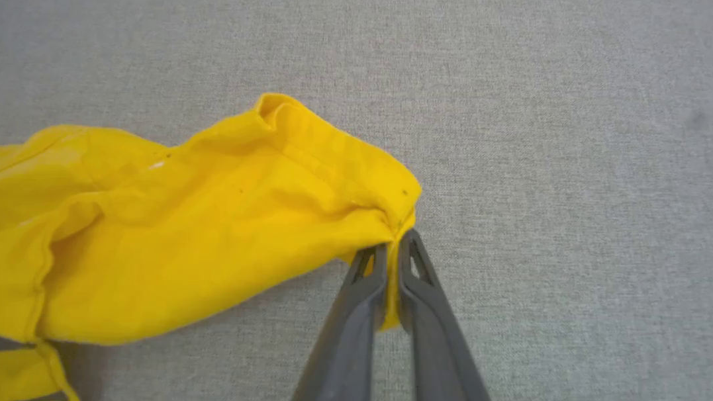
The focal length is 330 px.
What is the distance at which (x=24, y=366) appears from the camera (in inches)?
4.94

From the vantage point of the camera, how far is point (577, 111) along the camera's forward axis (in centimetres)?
15.7

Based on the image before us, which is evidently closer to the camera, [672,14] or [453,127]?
[453,127]

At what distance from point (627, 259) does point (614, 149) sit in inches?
2.14

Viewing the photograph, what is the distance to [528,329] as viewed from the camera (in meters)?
0.123

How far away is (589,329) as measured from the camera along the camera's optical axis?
122 mm

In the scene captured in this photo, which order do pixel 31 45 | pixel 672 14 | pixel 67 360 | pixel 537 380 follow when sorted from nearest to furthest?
pixel 537 380, pixel 67 360, pixel 672 14, pixel 31 45

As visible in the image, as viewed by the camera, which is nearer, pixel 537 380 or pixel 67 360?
pixel 537 380

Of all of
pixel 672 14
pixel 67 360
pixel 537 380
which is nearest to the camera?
pixel 537 380

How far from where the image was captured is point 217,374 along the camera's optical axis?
12.8 centimetres

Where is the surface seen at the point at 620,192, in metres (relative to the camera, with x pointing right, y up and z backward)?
(0.122, 0.004, -0.140)

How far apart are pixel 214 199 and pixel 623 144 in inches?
7.42

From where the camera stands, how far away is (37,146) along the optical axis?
0.480 ft

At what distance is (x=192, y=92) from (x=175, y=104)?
1.1 centimetres

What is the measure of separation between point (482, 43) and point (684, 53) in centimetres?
12.0

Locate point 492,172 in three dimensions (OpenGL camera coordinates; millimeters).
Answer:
(63, 13, -147)

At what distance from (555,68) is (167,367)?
9.05 inches

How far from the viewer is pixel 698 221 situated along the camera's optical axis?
134 mm

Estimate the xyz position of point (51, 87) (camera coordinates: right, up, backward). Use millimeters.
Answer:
(-172, 64, -190)

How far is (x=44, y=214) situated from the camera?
0.431 feet

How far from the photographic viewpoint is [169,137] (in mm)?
168

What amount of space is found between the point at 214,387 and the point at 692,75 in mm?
283

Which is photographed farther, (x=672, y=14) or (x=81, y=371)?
(x=672, y=14)
